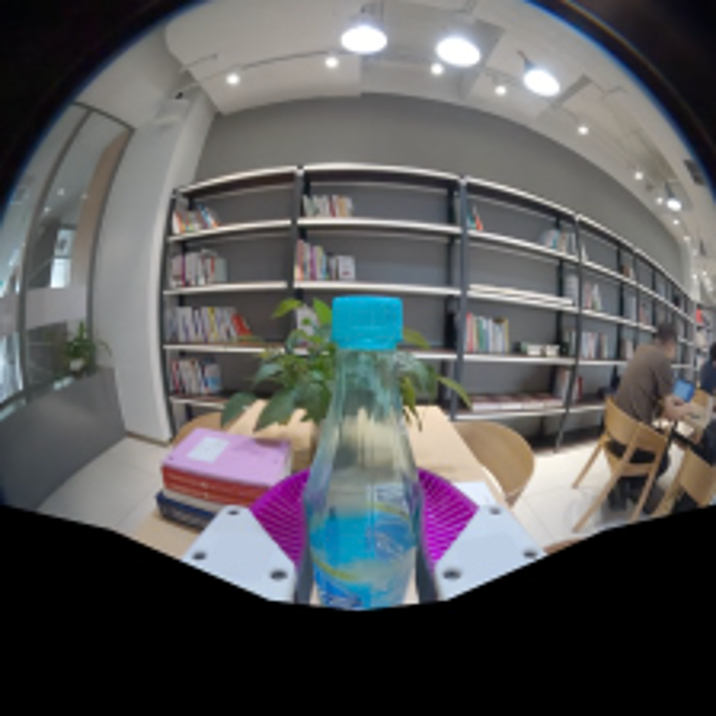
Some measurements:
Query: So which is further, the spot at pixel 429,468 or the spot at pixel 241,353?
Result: The spot at pixel 241,353
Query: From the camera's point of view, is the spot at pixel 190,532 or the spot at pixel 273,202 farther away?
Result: The spot at pixel 273,202
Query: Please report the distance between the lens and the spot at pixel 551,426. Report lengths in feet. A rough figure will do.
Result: 7 ft
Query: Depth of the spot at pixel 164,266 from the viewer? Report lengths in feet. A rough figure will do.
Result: 5 ft
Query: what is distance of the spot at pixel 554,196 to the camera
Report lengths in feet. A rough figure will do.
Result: 6 ft
